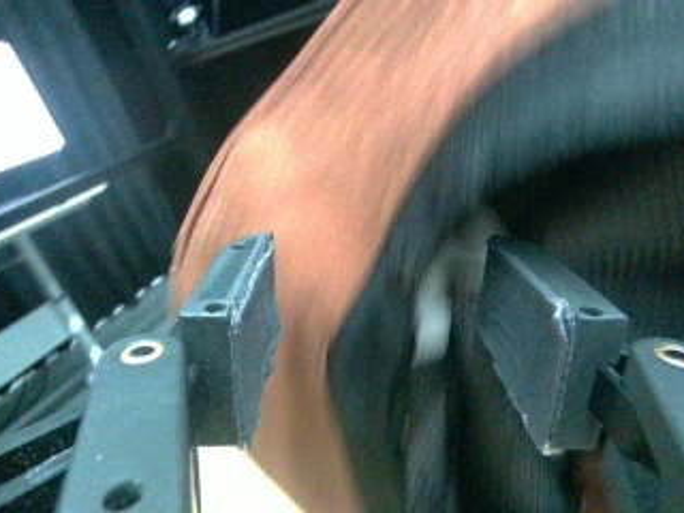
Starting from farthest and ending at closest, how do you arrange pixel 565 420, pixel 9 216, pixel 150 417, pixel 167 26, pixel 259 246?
pixel 167 26 → pixel 9 216 → pixel 259 246 → pixel 565 420 → pixel 150 417

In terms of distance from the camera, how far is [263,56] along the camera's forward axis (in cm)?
115.1

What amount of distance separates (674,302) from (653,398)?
0.086m

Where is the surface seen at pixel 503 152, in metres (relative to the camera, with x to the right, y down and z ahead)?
(0.034, -0.022, 0.097)

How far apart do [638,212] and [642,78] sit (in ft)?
0.107

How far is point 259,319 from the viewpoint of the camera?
9.3cm

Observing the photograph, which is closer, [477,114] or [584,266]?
[477,114]

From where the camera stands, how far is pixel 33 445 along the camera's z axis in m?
0.067

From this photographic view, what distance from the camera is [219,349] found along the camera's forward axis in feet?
0.255

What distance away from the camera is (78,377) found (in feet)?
5.999

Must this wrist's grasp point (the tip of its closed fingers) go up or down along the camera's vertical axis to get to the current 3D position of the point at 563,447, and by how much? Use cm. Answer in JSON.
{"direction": "down", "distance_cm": 2.6}

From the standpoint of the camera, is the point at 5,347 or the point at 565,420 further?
the point at 5,347

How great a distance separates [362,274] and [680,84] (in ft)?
0.290

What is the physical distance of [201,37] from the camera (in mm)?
1190

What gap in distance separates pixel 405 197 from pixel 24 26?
2.124m

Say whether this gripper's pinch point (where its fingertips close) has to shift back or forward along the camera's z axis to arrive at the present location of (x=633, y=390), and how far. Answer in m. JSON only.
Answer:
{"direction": "back", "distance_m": 0.045}

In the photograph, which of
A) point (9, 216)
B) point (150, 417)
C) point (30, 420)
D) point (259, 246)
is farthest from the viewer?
point (30, 420)

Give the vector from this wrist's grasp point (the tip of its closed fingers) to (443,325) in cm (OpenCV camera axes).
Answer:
(1.7, 1.0, 0.2)

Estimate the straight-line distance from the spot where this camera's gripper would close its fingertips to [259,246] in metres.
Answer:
0.030

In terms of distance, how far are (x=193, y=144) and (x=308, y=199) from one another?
1.230 m

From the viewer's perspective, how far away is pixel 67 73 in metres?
1.802

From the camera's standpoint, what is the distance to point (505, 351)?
0.095m

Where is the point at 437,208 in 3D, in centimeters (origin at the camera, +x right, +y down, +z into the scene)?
(2.1, -1.1, 10.3)

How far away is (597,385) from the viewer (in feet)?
0.253

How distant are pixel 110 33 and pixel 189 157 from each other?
0.378 meters

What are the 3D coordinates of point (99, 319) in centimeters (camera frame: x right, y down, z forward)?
(-116.8, 30.4, 221.3)

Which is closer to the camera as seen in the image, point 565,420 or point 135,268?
point 565,420
